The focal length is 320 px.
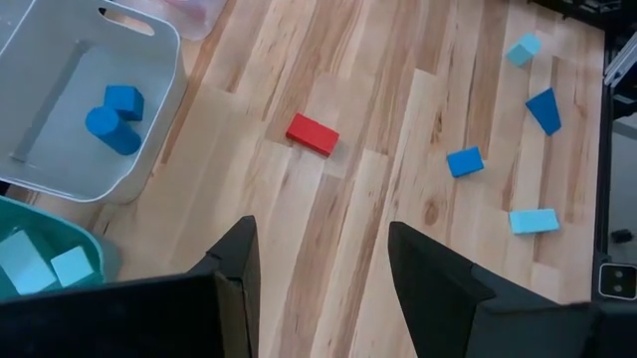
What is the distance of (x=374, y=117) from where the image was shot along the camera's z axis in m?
0.43

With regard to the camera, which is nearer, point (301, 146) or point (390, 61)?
point (301, 146)

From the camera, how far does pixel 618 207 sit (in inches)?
18.76

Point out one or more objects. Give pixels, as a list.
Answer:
- teal bin [96,252]

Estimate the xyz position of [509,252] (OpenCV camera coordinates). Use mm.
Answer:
(252, 94, 427)

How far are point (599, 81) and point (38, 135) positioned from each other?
797mm

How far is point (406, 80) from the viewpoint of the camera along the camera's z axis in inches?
17.97

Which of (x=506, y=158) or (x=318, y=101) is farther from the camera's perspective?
(x=506, y=158)

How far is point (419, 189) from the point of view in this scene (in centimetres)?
42.3

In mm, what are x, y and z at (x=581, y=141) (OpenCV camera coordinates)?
(402, -62, 491)

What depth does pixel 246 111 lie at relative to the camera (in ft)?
1.32

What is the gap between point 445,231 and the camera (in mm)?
417

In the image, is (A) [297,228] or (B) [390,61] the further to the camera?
(B) [390,61]

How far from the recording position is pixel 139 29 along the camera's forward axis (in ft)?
1.26

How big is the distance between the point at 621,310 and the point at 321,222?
0.36 meters

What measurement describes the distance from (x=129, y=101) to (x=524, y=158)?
1.702 feet

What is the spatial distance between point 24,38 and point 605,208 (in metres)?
0.74

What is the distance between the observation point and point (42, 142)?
13.72 inches
